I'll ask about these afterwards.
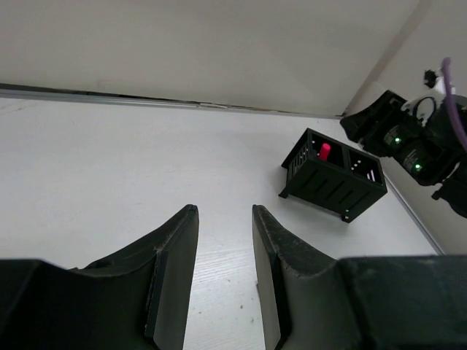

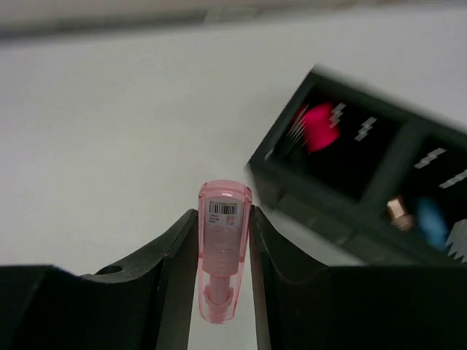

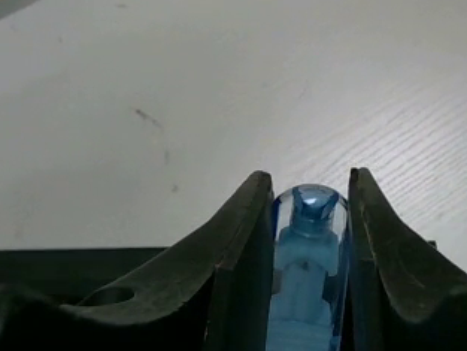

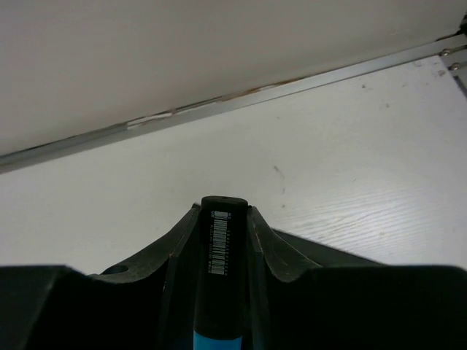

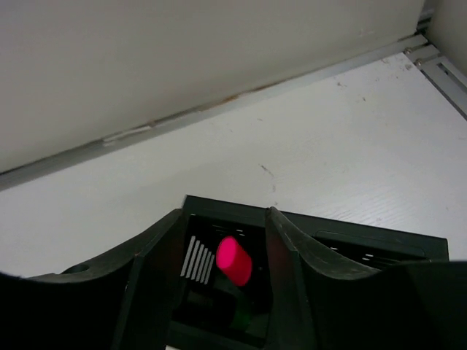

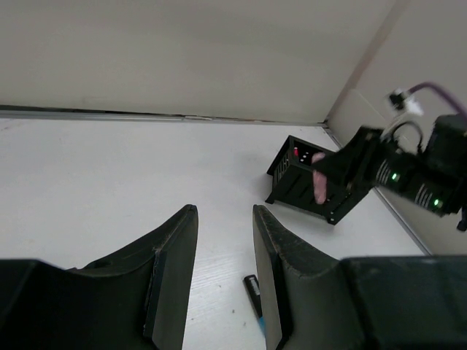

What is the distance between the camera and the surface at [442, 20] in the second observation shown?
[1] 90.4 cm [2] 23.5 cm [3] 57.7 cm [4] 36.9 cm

[4] 36.9 cm

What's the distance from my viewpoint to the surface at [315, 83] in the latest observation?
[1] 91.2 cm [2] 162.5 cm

[1] 91.2 cm

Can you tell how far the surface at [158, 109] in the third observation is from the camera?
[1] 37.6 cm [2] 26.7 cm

[1] 37.6 cm

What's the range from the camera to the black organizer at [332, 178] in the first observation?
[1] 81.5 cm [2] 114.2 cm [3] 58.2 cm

[3] 58.2 cm

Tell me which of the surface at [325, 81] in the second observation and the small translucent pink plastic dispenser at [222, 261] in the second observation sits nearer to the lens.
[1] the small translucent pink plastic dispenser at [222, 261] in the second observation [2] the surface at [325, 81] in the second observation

[1] the small translucent pink plastic dispenser at [222, 261] in the second observation

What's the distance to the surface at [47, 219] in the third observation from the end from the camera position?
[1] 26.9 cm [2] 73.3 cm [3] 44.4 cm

[3] 44.4 cm

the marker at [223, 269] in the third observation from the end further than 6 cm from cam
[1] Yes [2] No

[1] Yes

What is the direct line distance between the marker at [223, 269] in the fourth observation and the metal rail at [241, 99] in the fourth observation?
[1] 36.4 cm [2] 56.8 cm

[1] 36.4 cm

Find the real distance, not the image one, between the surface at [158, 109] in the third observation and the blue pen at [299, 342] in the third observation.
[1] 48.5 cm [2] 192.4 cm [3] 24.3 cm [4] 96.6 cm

[3] 24.3 cm

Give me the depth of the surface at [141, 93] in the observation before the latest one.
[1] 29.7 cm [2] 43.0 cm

[2] 43.0 cm

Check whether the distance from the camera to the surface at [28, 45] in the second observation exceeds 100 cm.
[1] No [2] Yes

[1] No

